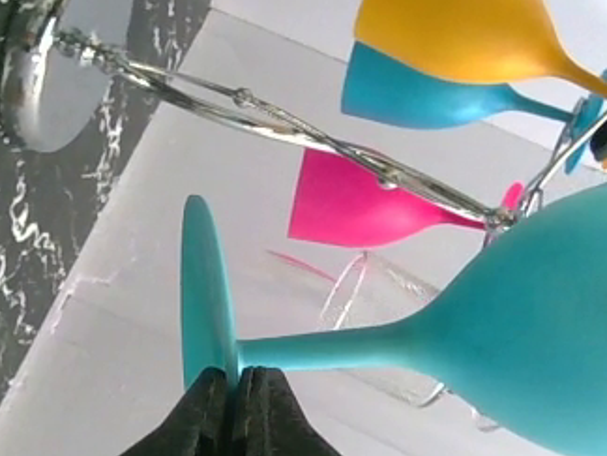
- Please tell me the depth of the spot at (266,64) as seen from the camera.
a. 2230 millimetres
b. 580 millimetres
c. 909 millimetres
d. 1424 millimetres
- c
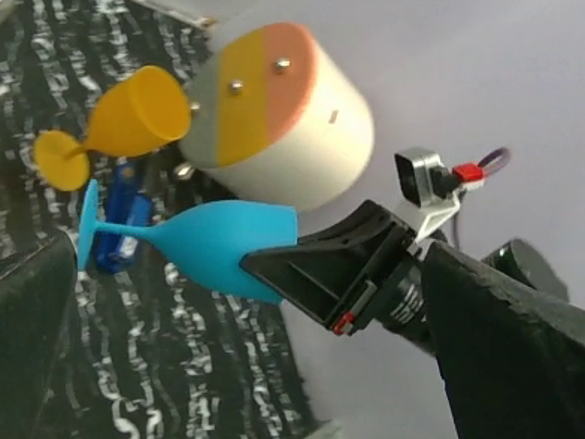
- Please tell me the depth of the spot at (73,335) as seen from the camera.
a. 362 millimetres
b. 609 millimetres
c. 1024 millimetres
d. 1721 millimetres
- b
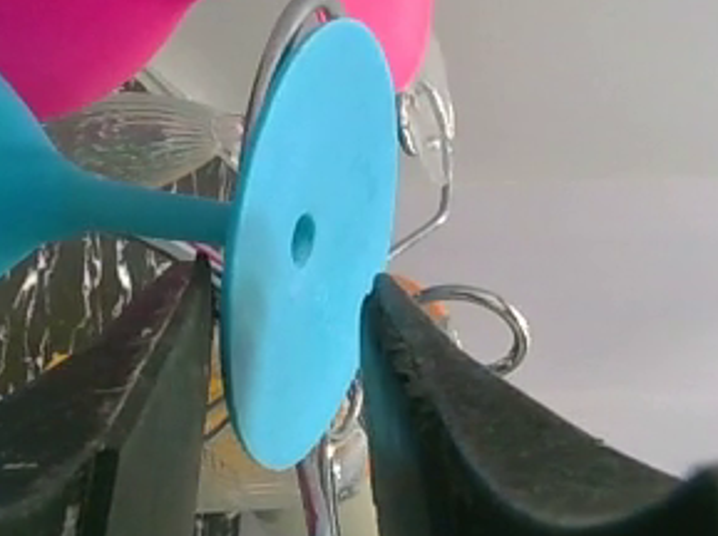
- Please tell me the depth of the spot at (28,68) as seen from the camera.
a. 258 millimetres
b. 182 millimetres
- a
